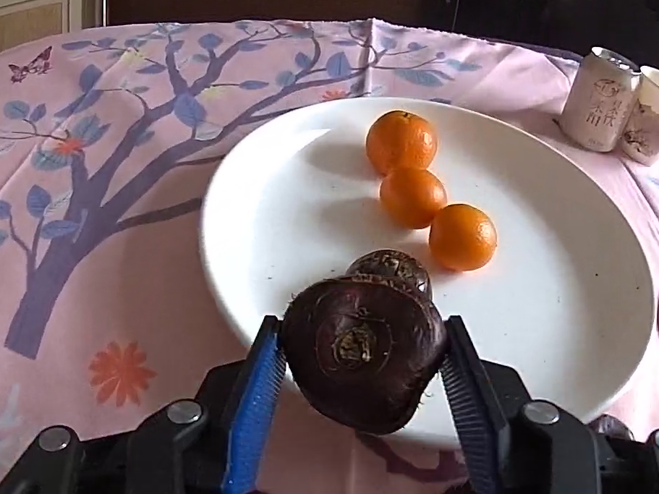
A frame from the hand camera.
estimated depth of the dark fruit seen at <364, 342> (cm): 11.0
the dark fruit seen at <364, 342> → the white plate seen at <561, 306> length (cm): 16.9
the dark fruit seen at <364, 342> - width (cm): 4.1
